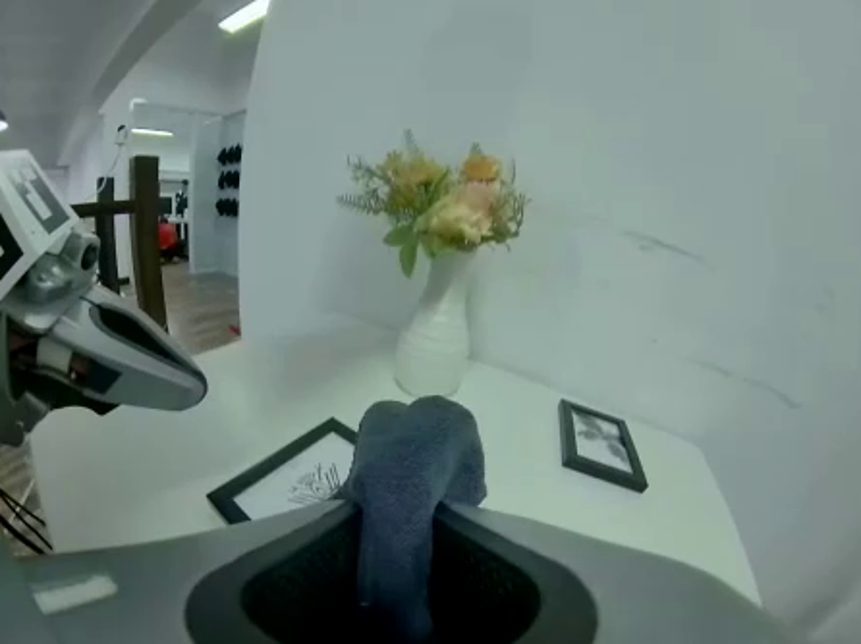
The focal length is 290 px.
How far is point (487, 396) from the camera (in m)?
0.433
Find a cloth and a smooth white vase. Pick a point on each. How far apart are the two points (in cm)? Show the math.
Cloth: at (419, 457), depth ~ 10.3 cm
Smooth white vase: at (431, 351), depth ~ 36.0 cm
Offset across the image ~ 5.7 cm
Depth offset = 36.0 - 10.3 = 25.7 cm
Distance = sqrt(offset across the image**2 + depth offset**2) = sqrt(5.7**2 + 25.7**2) = 26.3 cm
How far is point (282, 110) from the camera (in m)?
0.576
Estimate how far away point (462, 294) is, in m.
0.354
